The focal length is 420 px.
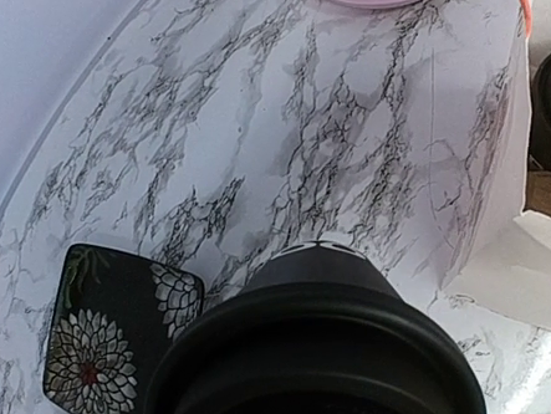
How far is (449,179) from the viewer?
0.362 metres

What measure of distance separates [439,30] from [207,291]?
1.207 feet

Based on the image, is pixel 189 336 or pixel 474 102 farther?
pixel 474 102

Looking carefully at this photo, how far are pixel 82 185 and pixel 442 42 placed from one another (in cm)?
45.6

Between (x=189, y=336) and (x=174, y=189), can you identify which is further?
(x=174, y=189)

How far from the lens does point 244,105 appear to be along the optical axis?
0.451 meters

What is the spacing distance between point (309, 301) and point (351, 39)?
41.1cm

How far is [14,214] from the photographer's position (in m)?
0.536

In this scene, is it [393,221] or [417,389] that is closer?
[417,389]

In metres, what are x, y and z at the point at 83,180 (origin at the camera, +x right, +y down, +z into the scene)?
(-0.245, -0.036, 0.500)

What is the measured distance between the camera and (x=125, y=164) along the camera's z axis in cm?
48.3

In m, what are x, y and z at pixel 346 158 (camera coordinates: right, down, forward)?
(0.068, -0.047, 0.398)

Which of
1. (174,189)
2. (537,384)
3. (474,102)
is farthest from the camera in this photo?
(174,189)

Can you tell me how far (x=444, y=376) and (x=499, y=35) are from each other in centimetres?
42.5

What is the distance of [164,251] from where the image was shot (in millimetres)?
434

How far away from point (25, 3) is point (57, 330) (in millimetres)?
417

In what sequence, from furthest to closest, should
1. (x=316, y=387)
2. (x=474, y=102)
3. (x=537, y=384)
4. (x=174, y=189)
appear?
(x=174, y=189) > (x=474, y=102) > (x=537, y=384) > (x=316, y=387)

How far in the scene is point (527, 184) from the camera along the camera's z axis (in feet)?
0.980

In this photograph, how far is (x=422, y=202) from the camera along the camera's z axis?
1.195 ft

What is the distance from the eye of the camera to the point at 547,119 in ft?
0.768

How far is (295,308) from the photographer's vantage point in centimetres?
8.5

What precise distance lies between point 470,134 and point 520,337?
0.633 feet

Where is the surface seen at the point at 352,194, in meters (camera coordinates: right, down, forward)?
(0.072, -0.012, 0.387)
